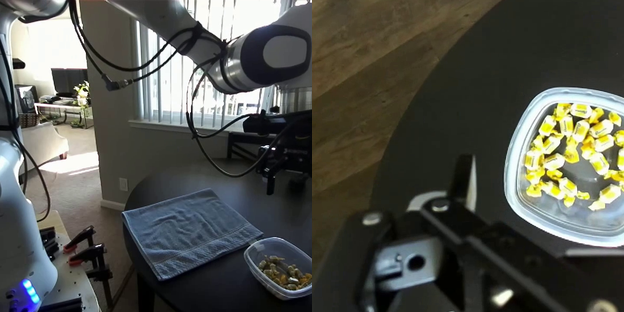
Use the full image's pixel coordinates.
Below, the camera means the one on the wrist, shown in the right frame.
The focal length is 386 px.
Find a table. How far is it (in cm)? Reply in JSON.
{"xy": [444, 117], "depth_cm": 50.1}
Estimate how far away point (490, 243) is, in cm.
9.1
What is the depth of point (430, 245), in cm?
11.3
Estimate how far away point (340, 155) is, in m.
1.464
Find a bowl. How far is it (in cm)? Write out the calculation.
Location: (514, 161)
Edges: (563, 239), (612, 93)
Span in pixels = √((612 - 563)² + (239 - 93)²) = 154 px
Physical span ≈ 17.9 cm
Distance from the camera = focal length × physical span / span in pixels = 386 × 17.9 / 154 = 44.9 cm
